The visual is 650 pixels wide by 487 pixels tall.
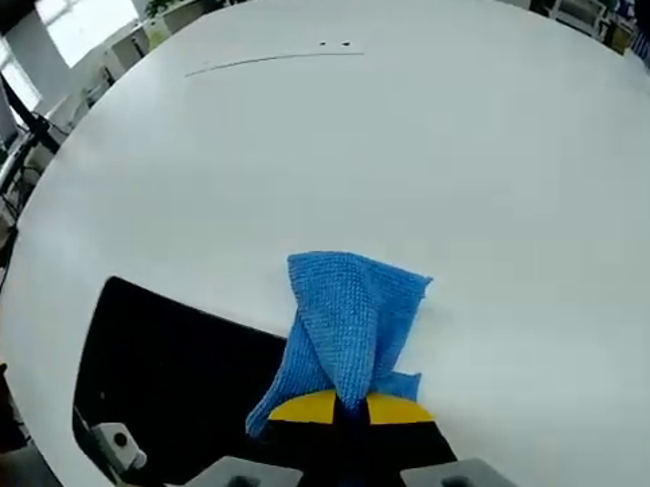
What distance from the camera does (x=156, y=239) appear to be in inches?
7.90

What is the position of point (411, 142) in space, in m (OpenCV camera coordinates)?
(0.066, -0.079, 0.203)

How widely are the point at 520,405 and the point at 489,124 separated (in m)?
0.223

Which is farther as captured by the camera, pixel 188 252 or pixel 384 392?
pixel 188 252

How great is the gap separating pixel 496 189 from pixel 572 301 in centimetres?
9.4

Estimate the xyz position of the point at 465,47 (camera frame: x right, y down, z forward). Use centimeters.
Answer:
(19.1, -28.1, 29.0)

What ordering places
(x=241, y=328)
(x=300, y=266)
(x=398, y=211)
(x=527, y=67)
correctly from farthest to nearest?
(x=527, y=67) > (x=398, y=211) > (x=241, y=328) > (x=300, y=266)

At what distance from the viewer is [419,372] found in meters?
0.127

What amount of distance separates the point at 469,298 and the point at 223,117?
279 mm

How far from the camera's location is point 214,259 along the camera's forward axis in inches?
7.10

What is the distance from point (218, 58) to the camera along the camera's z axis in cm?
37.6

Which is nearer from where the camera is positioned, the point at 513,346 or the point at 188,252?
the point at 513,346

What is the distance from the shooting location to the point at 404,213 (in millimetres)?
173

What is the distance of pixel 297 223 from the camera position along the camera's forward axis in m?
0.182

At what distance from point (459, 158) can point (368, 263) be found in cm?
12.8

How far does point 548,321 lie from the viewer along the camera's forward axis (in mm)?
125

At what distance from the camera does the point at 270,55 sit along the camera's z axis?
13.04 inches

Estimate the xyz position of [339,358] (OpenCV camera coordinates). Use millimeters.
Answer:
(5, 44, 102)

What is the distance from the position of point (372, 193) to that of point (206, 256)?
0.120 meters

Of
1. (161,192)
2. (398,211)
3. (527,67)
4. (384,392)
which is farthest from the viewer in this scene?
(527,67)

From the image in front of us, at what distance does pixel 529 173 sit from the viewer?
17.5 cm

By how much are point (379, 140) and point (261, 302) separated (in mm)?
148

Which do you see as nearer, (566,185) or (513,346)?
(513,346)
